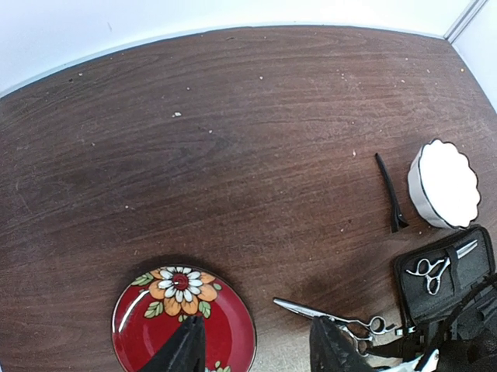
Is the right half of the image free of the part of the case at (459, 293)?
No
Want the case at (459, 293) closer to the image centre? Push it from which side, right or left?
Right
